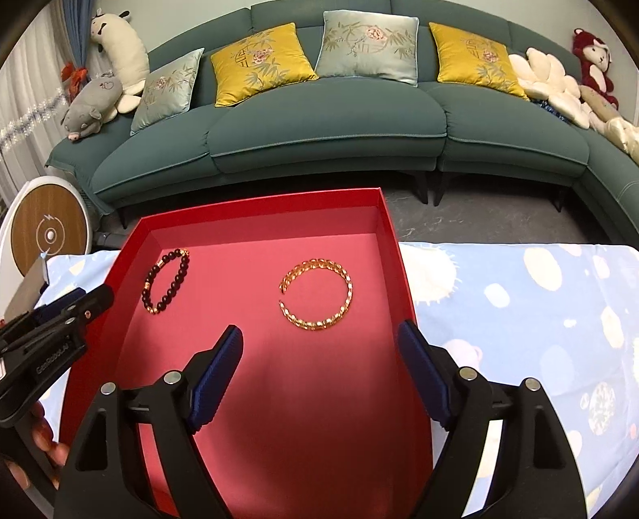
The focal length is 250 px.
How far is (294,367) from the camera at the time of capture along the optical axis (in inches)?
5.99

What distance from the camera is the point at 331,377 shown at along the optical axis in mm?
145

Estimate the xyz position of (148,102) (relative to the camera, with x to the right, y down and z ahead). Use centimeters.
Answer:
(-83.1, -76.1, 80.9)

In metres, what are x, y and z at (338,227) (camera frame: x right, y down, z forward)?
(0.016, -0.028, 0.217)

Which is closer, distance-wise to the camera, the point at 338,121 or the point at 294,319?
the point at 294,319

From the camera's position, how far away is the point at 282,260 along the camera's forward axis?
0.211 meters

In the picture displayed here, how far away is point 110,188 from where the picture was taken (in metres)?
0.722

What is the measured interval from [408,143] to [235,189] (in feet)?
2.461

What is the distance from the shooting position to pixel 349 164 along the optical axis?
0.675 meters

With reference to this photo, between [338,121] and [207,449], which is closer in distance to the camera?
[207,449]

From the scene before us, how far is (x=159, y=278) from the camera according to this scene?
212mm

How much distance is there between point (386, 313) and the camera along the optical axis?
0.168m

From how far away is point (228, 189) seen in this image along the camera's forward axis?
1.037 meters

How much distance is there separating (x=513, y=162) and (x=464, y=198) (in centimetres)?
28.2

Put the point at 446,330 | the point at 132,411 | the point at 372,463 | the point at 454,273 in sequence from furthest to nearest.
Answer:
the point at 454,273 > the point at 446,330 > the point at 372,463 > the point at 132,411

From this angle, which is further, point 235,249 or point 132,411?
point 235,249

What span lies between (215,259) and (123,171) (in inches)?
34.30

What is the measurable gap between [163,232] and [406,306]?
9.14 inches

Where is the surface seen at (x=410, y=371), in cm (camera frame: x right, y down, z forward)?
(3.9, 4.8, 9.3)

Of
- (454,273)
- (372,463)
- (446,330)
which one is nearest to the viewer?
(372,463)

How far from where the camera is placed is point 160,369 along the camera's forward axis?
0.154 metres

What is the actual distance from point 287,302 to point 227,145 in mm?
626

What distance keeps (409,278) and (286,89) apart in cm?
85.1
